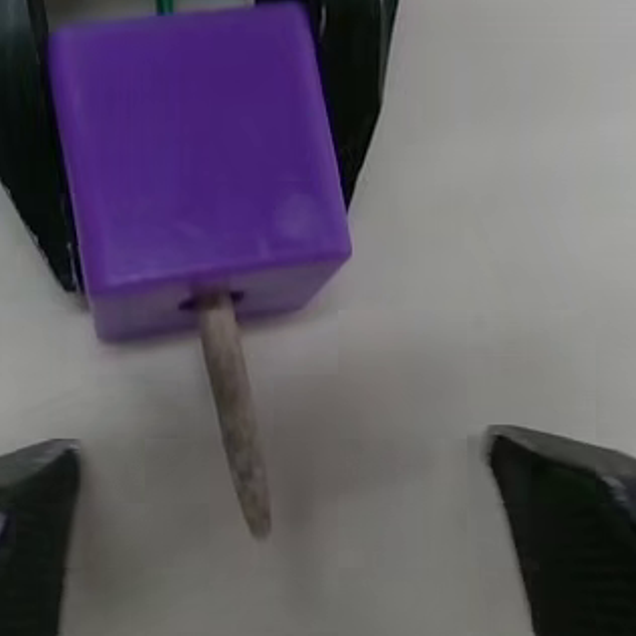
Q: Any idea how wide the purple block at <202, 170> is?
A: ~2.9 centimetres
